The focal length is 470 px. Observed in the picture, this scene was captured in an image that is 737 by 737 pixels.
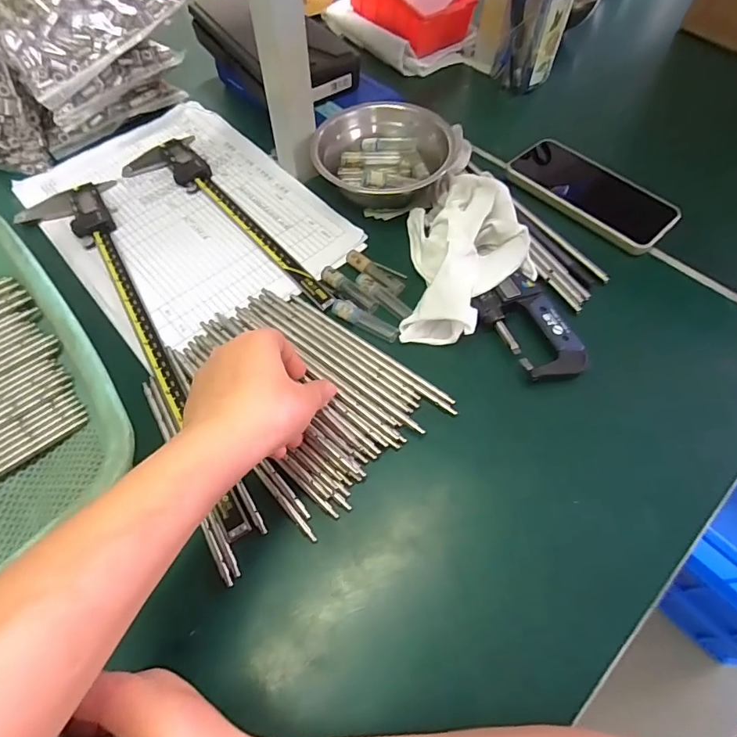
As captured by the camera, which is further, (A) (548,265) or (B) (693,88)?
(B) (693,88)

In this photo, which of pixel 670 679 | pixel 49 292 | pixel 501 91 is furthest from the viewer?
pixel 670 679

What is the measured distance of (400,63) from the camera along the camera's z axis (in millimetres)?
546

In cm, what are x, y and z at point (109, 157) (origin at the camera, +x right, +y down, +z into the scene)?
(-26.9, -21.9, 48.7)

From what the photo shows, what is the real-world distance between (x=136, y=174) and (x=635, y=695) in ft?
3.625

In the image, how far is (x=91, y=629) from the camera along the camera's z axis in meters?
0.159

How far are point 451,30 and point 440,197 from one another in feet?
0.917

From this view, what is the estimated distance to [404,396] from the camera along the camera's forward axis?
347 millimetres

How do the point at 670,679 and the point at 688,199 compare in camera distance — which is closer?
the point at 688,199

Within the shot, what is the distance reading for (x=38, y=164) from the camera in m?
0.475

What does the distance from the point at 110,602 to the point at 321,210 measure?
36.5cm

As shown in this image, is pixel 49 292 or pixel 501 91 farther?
pixel 501 91

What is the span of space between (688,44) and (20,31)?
749mm

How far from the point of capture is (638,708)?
0.829 meters

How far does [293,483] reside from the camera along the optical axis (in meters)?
0.316

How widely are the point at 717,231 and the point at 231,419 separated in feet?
2.361

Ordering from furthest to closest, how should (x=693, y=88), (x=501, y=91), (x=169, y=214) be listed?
1. (x=693, y=88)
2. (x=501, y=91)
3. (x=169, y=214)

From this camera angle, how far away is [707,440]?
0.346 metres

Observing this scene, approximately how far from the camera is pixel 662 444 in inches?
14.64

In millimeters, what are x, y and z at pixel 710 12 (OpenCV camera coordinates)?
(409, -427, 560)

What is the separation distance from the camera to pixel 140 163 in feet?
1.571

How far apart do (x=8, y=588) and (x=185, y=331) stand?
24.9cm

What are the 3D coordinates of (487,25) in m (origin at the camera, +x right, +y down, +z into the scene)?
(0.134, -0.387, 0.527)
